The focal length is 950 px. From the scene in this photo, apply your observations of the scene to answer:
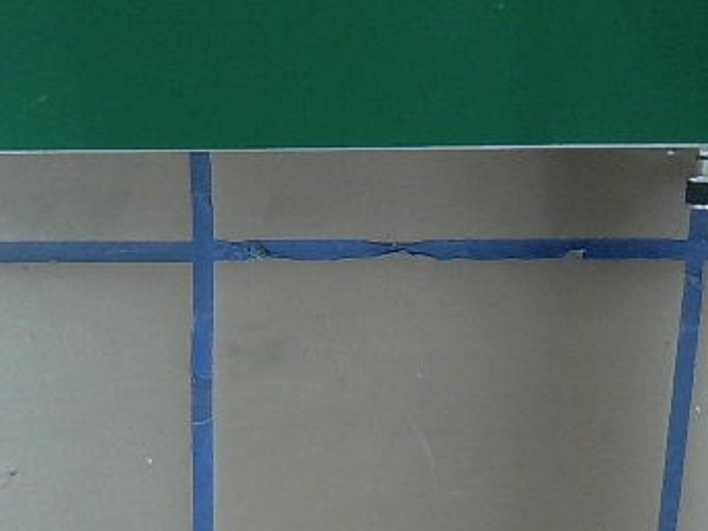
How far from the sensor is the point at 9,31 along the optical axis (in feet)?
1.162

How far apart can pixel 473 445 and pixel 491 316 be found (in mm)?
66

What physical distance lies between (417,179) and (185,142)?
0.433ft

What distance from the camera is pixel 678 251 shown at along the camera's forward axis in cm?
48.5

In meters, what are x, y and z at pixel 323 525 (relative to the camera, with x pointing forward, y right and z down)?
(0.476, -0.015, 0.132)

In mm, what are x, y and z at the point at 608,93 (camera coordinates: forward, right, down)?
(392, 98, -66)

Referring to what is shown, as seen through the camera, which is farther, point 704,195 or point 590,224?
point 590,224

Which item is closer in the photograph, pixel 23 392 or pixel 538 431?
pixel 23 392

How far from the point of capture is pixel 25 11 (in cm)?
35.5

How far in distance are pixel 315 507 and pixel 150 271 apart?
0.145 meters

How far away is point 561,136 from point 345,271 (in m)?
0.121

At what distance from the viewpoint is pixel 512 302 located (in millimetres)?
476

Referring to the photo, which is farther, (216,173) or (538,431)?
(538,431)

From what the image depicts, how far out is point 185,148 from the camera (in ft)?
1.208

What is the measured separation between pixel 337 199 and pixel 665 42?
152 millimetres

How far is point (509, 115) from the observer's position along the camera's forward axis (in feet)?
1.270

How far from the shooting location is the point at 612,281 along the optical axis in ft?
1.581

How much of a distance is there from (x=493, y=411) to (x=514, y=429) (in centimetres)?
1.4

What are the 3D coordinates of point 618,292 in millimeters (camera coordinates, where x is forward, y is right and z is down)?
(483, 127, 14)

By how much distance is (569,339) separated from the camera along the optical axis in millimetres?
483

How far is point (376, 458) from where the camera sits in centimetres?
47.6
